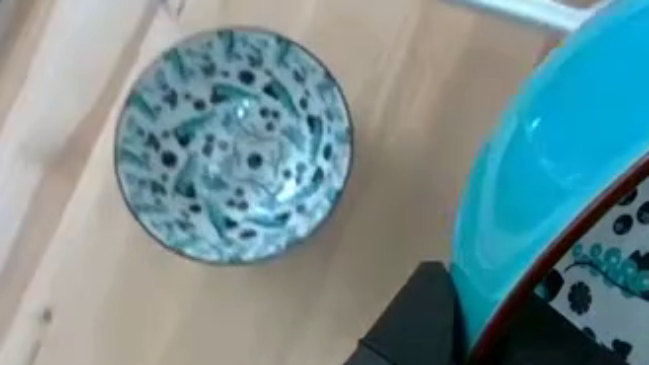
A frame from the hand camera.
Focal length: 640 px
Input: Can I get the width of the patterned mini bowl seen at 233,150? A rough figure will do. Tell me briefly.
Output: 5 inches or so.
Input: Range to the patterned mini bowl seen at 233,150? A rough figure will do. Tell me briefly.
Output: Approximately 14 inches.
